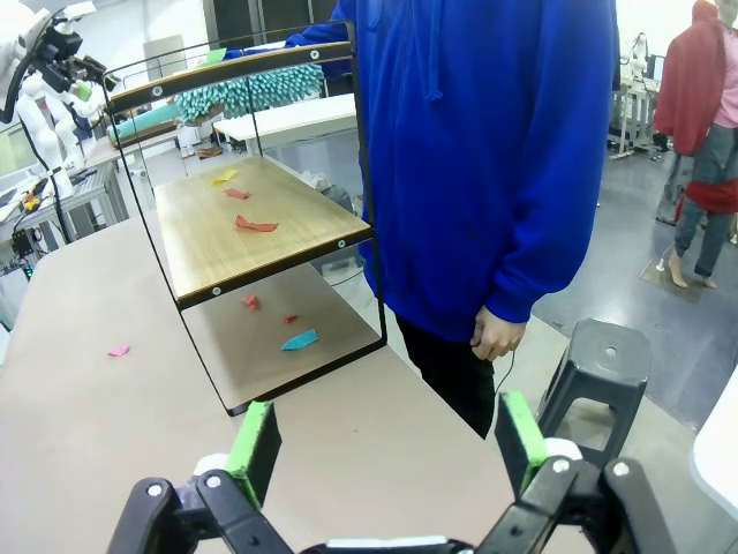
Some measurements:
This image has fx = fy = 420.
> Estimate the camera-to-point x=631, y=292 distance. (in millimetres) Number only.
1773
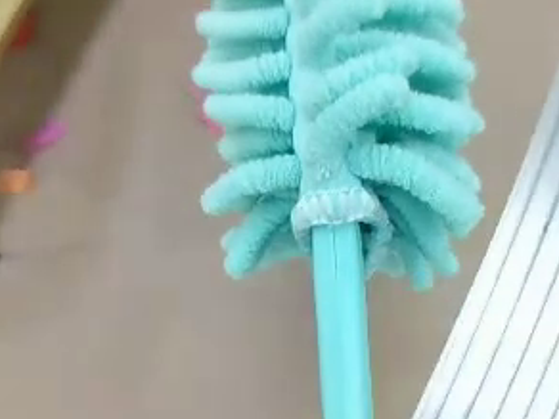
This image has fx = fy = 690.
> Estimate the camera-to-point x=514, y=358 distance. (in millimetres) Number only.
705
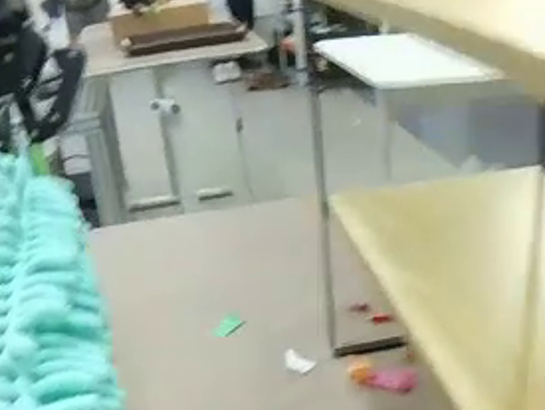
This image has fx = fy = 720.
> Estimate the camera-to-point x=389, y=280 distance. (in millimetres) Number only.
452
